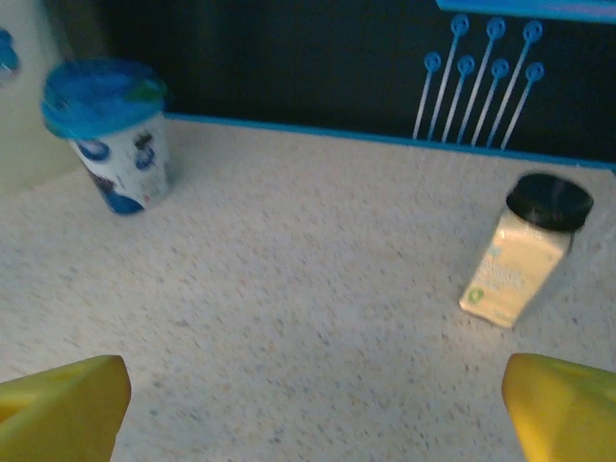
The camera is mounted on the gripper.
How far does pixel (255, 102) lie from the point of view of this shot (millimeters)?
491 millimeters.
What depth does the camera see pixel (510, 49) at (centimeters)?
Around 40.0 centimeters.
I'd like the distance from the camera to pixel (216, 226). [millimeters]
339 millimeters or so.
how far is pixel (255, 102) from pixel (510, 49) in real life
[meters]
I'd say 0.302 meters.
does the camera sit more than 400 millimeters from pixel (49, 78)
No.
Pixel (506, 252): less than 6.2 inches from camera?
No.
